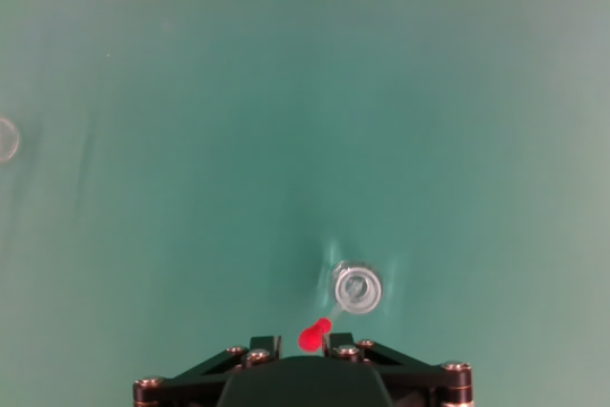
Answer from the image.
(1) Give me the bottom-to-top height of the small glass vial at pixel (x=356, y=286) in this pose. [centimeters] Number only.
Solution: 7.9
